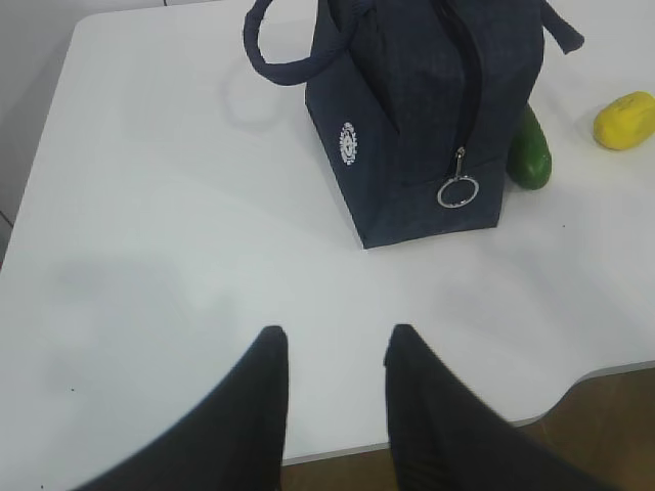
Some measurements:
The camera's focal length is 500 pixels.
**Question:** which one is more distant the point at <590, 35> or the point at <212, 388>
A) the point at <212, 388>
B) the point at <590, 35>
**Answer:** B

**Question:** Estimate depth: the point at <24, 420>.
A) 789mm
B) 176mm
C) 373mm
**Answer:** C

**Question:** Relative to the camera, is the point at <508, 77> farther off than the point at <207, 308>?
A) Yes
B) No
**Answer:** B

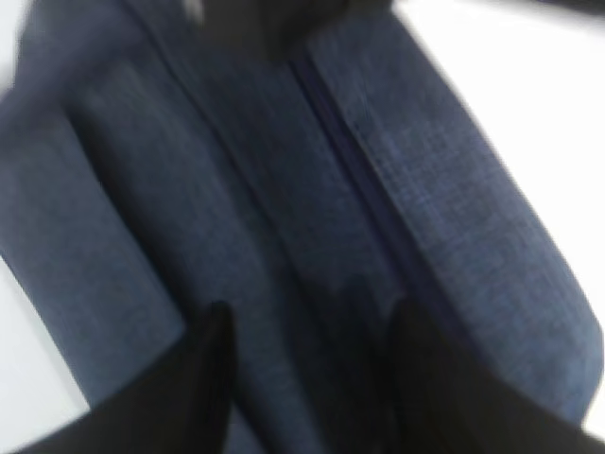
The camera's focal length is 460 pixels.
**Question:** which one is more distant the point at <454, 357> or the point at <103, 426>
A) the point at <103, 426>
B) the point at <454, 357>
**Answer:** B

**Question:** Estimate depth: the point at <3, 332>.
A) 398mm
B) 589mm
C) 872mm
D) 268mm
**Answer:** D

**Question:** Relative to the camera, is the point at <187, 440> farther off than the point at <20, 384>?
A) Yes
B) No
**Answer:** B

